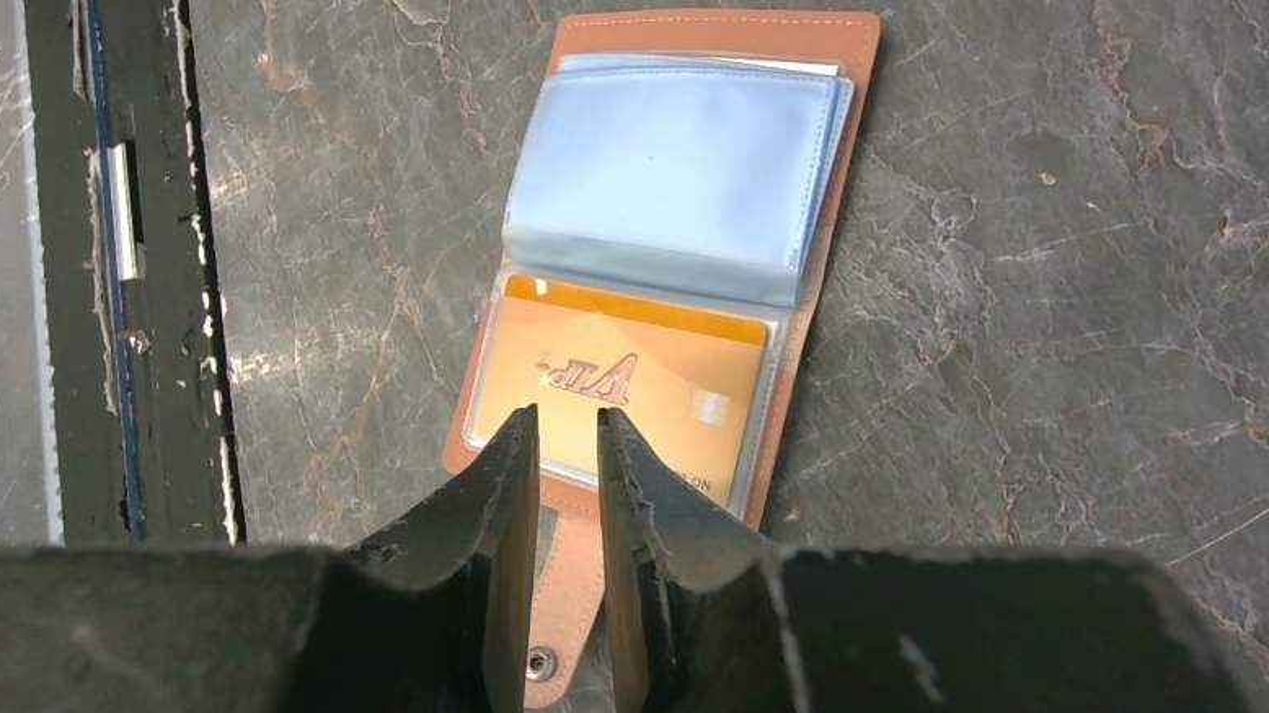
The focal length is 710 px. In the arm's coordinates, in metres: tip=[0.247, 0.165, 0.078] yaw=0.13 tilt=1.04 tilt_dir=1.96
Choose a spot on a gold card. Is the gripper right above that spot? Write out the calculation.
Gold card: at (594, 348)
Spot straight below the gripper: (664, 416)
Error right in the image ≈ -0.017 m
Error up in the image ≈ 0.020 m
Image right, in the arm's axes = (cos(yaw), sin(yaw)) = (cos(0.13), sin(0.13)) = (0.992, 0.130)
Image up, in the arm's axes = (-sin(yaw), cos(yaw)) = (-0.130, 0.992)
Move = error right × image right + error up × image up = -0.017 × (0.992, 0.130) + 0.020 × (-0.130, 0.992) = (-0.019, 0.018) m
Goal = tip + move = (0.247, 0.165) + (-0.019, 0.018) = (0.228, 0.183) m
Distance to move = √((-0.019)² + 0.018²) = 0.026 m
Lined up (within 0.02 m)? 0.026 ≥ 0.02, so no
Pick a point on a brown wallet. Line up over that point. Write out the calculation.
Brown wallet: at (809, 36)
Spot straight below the gripper: (664, 416)
Error right in the image ≈ 0.047 m
Error up in the image ≈ 0.106 m
Image right, in the arm's axes = (cos(yaw), sin(yaw)) = (cos(0.13), sin(0.13)) = (0.992, 0.130)
Image up, in the arm's axes = (-sin(yaw), cos(yaw)) = (-0.130, 0.992)
Move = error right × image right + error up × image up = 0.047 × (0.992, 0.130) + 0.106 × (-0.130, 0.992) = (0.033, 0.111) m
Goal = tip + move = (0.247, 0.165) + (0.033, 0.111) = (0.280, 0.276) m
Distance to move = √(0.033² + 0.111²) = 0.116 m
Lined up to begin with (within 0.02 m)? 0.116 ≥ 0.02, so no
